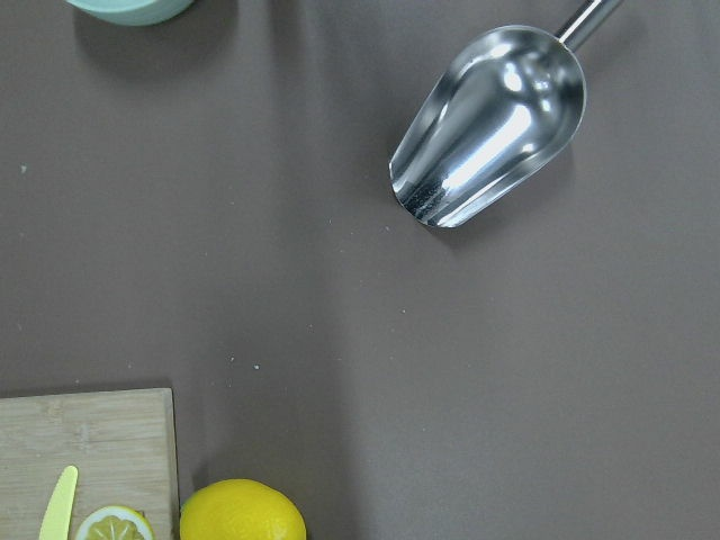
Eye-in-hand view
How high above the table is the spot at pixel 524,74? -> 0.031m
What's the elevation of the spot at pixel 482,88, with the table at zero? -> 0.029m
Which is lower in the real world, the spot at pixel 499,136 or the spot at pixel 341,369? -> the spot at pixel 341,369
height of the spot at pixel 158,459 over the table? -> 0.017m
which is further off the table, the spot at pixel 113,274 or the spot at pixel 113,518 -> the spot at pixel 113,518
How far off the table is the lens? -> 0.392m
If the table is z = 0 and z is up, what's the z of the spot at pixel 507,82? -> 0.029m
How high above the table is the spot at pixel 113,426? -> 0.017m
